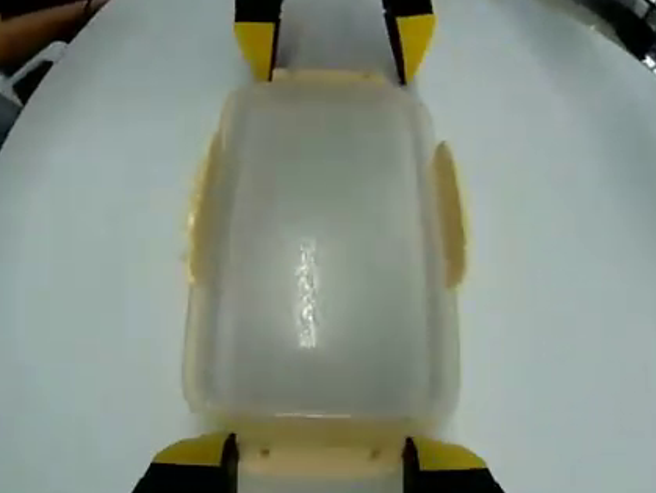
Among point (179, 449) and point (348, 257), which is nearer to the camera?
point (179, 449)

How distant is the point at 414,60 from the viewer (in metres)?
0.159

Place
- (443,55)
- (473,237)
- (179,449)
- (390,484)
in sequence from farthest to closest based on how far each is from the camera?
(443,55) > (473,237) > (390,484) > (179,449)

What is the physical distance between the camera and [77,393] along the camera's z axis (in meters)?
0.110

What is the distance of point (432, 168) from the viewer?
0.159 m

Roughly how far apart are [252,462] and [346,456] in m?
0.036

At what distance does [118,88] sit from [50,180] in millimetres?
80

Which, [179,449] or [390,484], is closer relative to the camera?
[179,449]

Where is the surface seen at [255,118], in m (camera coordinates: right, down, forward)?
(-0.038, -0.070, 0.167)

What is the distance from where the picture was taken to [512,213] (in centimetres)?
15.3

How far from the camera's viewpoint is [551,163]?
0.171 m

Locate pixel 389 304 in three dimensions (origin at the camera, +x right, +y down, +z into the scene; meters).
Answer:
(0.025, 0.023, 0.132)

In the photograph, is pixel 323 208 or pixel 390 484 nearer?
pixel 390 484

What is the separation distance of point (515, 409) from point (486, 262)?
0.227 feet

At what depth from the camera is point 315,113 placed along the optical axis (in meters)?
0.169

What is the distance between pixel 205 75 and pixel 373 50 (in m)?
0.110

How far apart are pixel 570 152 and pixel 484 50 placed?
10.6 centimetres

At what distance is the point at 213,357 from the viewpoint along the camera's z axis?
121 millimetres

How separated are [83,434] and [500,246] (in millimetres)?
218

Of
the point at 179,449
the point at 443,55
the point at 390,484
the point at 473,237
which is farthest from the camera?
the point at 443,55

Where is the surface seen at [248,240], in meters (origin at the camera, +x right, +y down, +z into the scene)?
(-0.034, -0.003, 0.140)

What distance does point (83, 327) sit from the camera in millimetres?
122

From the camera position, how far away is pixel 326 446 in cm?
10.8
